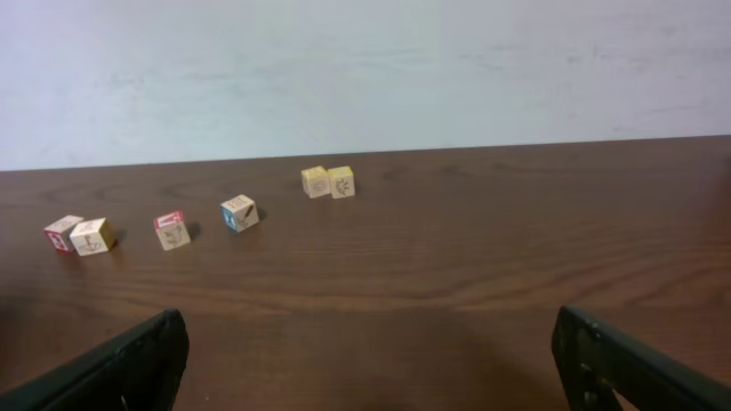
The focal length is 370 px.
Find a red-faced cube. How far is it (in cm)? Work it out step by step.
Position in the image: (57, 232)
Edge pixels: (56, 249), (66, 215)
Size in the image = √((66 − 56)² + (249 − 215)²) = 35 px
True size ≈ 4.0 cm
Depth = focal length × true size / size in the image = 370 × 4.0 / 35 = 42.3 cm
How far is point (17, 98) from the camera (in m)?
0.593
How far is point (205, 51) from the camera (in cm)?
53.6
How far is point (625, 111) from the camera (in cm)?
54.9
